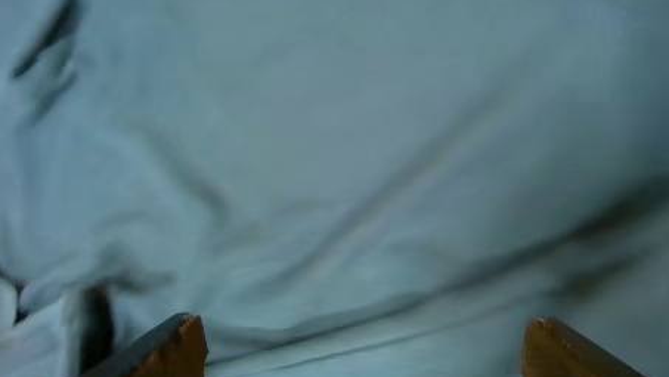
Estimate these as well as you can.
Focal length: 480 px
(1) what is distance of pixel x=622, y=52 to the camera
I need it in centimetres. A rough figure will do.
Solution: 20
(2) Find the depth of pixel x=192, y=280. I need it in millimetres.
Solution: 335
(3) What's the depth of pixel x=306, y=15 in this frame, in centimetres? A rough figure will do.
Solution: 26
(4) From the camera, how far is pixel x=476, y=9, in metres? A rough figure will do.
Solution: 0.22
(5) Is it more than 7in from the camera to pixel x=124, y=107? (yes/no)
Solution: Yes.
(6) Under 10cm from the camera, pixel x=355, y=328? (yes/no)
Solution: No.
